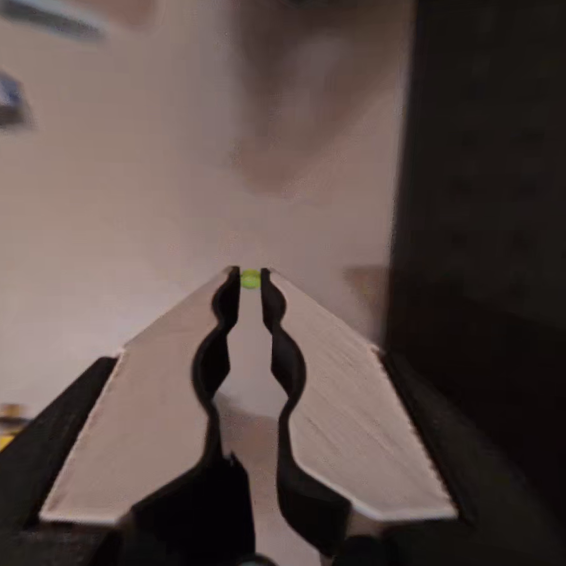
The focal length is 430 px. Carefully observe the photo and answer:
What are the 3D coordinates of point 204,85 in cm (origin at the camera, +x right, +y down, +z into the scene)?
(-4.3, -10.3, 23.2)

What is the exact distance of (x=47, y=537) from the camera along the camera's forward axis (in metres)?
0.056

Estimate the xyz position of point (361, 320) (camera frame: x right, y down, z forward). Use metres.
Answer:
(0.037, 0.019, 0.209)

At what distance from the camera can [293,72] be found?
0.737 feet

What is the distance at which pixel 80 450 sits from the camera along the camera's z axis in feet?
0.226

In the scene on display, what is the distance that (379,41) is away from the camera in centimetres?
21.9

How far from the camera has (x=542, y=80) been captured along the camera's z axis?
187 mm

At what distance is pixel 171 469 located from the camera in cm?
6.7

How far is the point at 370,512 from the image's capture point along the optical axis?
6.3 cm

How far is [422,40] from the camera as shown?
7.93 inches

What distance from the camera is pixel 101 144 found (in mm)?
238

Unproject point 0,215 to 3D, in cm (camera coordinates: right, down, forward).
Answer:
(-16.7, -3.9, 24.4)

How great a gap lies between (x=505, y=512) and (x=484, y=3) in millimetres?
205
